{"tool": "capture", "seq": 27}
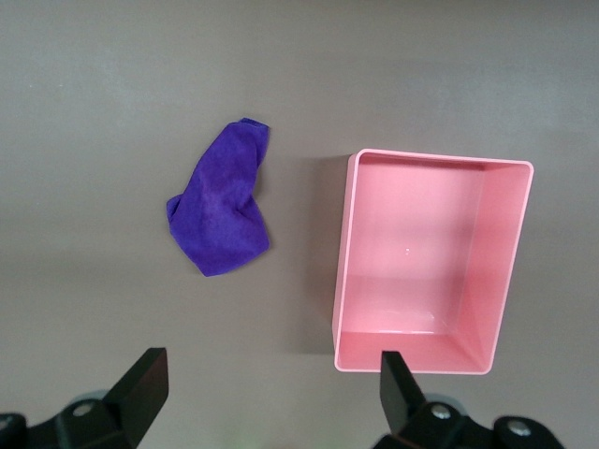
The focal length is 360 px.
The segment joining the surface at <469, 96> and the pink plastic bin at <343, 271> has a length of 33.0 centimetres.
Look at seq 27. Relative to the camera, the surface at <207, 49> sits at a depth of 51.6 centimetres.
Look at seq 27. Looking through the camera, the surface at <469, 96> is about 54.9 centimetres away.
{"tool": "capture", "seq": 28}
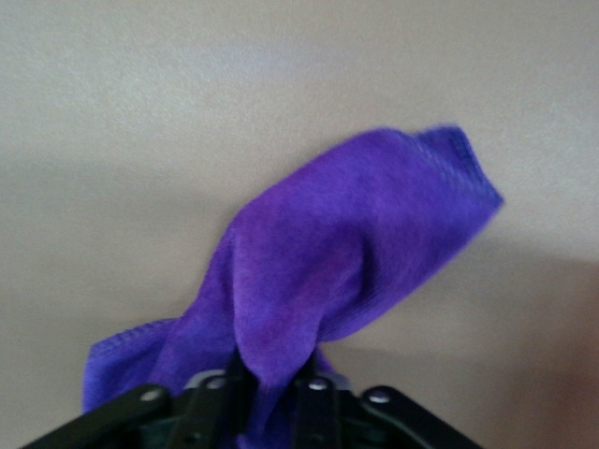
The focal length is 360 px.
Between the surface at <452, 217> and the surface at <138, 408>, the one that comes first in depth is the surface at <138, 408>.
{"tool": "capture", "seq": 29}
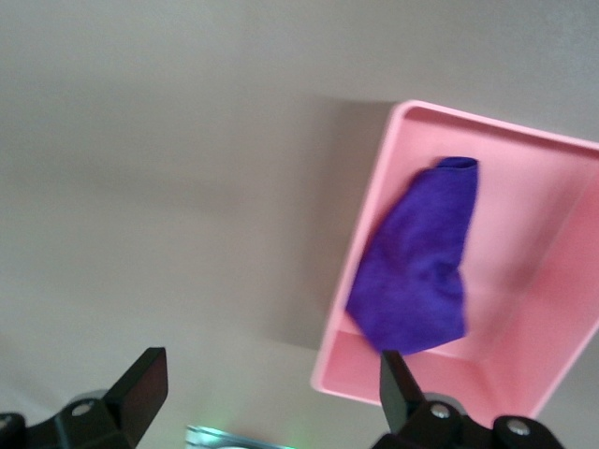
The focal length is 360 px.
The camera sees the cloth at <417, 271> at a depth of 41.6 centimetres.
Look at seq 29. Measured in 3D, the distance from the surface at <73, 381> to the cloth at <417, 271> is 58.7 centimetres.
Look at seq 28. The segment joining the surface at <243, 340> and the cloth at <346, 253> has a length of 5.0 centimetres.
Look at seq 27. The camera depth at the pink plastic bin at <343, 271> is 52.6 centimetres.
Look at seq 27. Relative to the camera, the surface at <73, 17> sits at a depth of 49.7 centimetres.
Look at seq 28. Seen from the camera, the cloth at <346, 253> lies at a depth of 14.0 centimetres.
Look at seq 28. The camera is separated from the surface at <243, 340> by 12.6 centimetres.
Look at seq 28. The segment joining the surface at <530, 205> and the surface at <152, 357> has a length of 17.4 centimetres.
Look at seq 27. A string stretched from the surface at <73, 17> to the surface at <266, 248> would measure 42.3 centimetres.
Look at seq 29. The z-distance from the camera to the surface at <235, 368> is 54.7 centimetres.
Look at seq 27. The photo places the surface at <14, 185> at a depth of 54.3 centimetres.
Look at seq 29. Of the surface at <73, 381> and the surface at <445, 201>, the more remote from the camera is the surface at <73, 381>.
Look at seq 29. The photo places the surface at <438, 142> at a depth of 37.9 centimetres.
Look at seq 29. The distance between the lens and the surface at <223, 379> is 55.9 centimetres.
